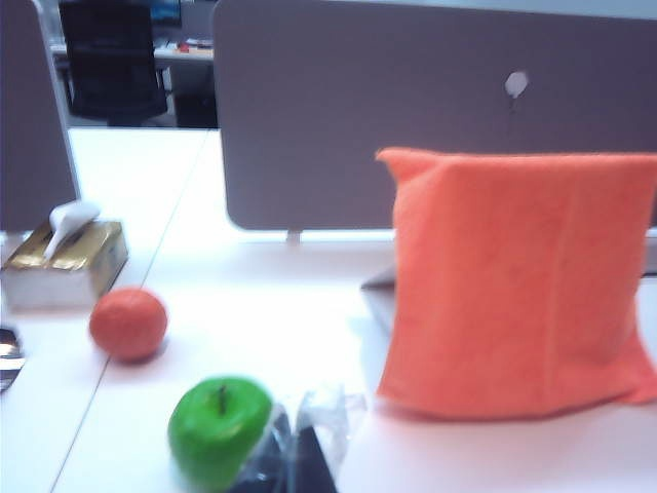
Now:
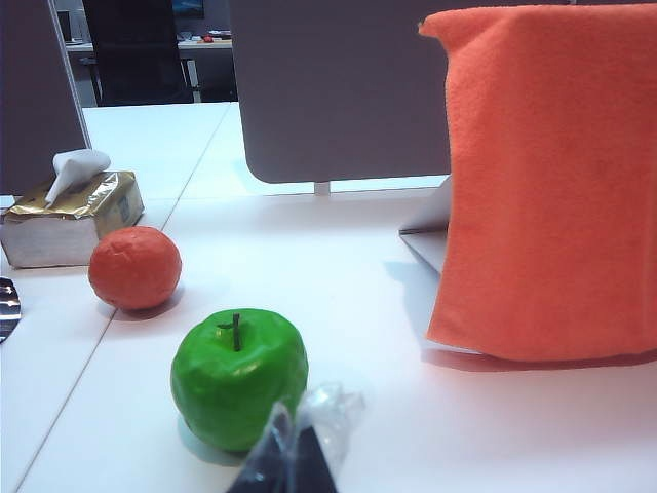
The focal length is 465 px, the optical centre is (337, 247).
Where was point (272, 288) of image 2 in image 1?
[248, 339]
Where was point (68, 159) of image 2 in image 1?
[64, 216]
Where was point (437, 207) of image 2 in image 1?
[391, 274]
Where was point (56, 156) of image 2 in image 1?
[53, 212]
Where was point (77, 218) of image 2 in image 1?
[74, 272]
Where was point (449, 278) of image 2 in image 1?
[394, 355]
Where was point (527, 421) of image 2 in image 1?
[449, 470]
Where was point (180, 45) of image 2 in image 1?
[155, 54]
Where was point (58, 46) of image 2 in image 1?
[58, 106]
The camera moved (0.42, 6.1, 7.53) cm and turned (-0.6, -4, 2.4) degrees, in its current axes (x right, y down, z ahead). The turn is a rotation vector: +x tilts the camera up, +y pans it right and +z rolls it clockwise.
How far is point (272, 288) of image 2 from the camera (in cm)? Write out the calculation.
Match in image 1: (248, 339)
Lens distortion: small
Without the rotation = (248, 339) rotated by (0.6, 4, -2.4) degrees = (285, 336)
Disparity in y = 336 - 288 = 48 px
Pixels from centre = 336 - 247 = 89 px
Depth = (focal length * move down - pixels from centre * move ahead) / disparity = (465 * 6.1 - 89 * 7.53) / 48 = (2836.5 - 670.17) / 48 = 2166.33 / 48 = 45.1 cm
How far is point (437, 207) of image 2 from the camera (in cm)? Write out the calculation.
Match in image 1: (391, 274)
Lens distortion: small
Without the rotation = (391, 274) rotated by (0.6, 4, -2.4) degrees = (425, 266)
Disparity in y = 266 - 207 = 59 px
Pixels from centre = 266 - 247 = 19 px
Depth = (focal length * move down - pixels from centre * move ahead) / disparity = (465 * 6.1 - 19 * 7.53) / 59 = (2836.5 - 143.07) / 59 = 2693.43 / 59 = 45.7 cm
